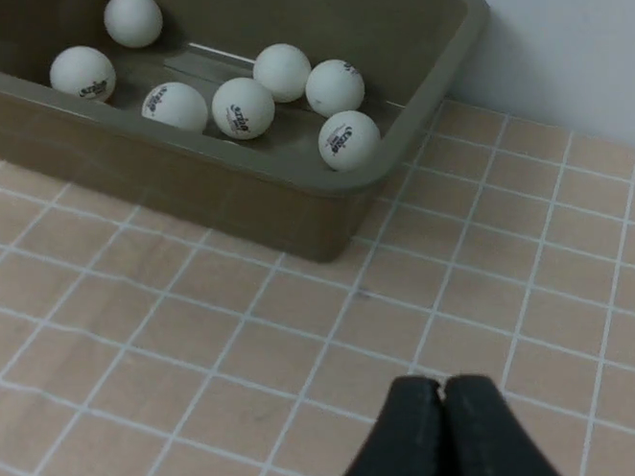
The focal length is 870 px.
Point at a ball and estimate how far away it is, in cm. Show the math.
Location: (243, 105)
Opposite edges: (211, 108), (273, 108)
Span in pixels = 273 - 211 = 62 px
True span ≈ 3.9 cm
Depth = focal length · true span / span in pixels = 870 · 3.9 / 62 = 54.7 cm
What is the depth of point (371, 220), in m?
0.535
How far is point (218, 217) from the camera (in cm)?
49.8
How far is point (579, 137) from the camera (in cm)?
61.6
